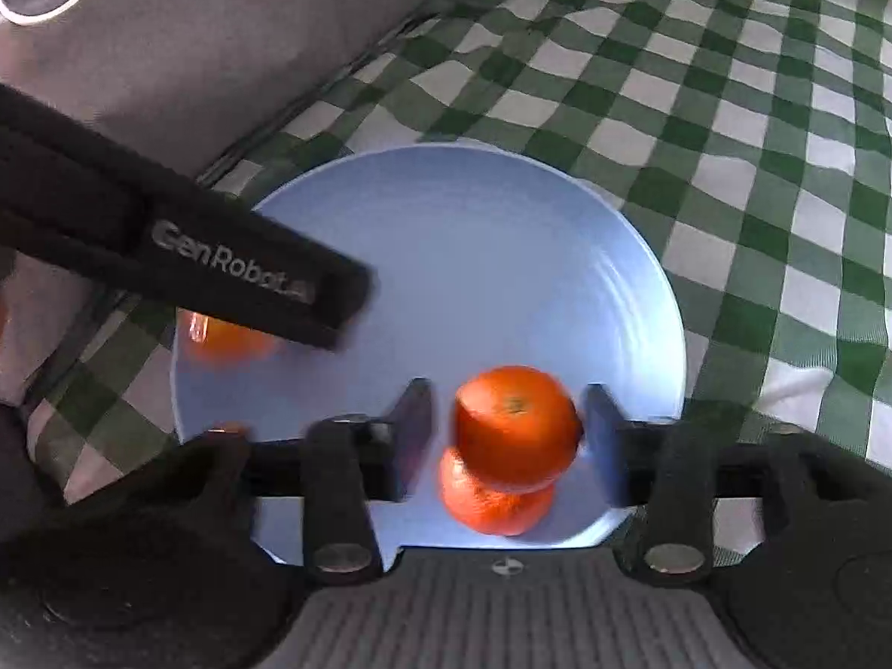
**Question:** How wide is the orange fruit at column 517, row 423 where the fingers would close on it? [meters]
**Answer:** 0.03 meters

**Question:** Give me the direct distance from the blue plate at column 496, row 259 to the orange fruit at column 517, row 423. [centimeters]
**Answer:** 13 centimeters

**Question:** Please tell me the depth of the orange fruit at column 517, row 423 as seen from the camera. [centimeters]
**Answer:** 12 centimeters

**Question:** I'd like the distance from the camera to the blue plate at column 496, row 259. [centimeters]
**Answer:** 24 centimeters

